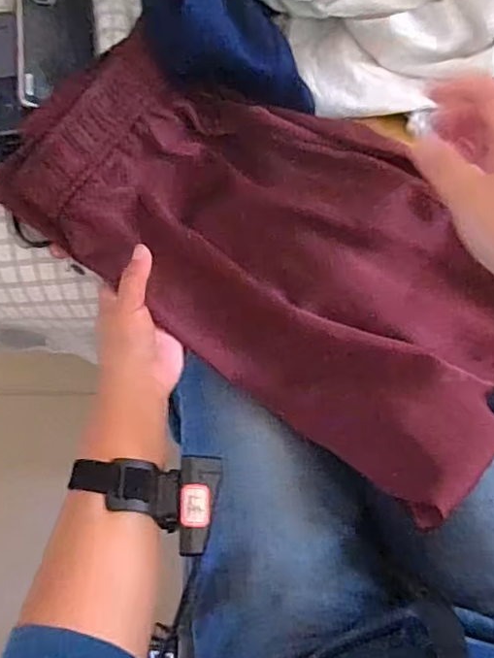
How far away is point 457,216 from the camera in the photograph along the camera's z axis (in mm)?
349

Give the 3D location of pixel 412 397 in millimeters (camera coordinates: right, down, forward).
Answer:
(134, 56, 480)

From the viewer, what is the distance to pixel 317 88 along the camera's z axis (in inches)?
20.92

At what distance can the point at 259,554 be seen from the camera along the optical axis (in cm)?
49.8

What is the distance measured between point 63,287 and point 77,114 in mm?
153

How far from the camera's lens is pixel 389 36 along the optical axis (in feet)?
1.70

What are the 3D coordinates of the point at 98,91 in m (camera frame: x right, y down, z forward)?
(-0.123, -0.196, 0.498)

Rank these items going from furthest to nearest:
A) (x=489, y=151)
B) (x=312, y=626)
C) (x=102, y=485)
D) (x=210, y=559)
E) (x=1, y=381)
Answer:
(x=1, y=381) > (x=210, y=559) > (x=312, y=626) > (x=102, y=485) > (x=489, y=151)

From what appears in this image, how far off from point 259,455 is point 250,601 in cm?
12.1

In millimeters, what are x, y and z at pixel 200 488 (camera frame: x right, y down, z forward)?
(-33, 115, 421)

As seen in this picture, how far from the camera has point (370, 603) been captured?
1.575 feet

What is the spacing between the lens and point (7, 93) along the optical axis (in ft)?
1.70

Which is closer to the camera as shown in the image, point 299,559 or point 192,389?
point 299,559

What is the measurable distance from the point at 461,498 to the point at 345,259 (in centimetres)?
21.6

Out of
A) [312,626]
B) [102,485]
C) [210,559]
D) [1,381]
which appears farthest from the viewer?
[1,381]

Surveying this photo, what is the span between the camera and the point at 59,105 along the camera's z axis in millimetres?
492

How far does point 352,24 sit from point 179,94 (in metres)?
0.16

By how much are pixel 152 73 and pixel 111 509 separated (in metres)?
0.36

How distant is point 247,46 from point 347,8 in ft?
0.33

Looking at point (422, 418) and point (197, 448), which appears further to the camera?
point (197, 448)

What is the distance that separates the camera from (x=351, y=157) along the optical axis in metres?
0.50

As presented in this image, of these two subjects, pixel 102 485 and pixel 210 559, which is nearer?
pixel 102 485

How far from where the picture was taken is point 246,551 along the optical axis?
507mm
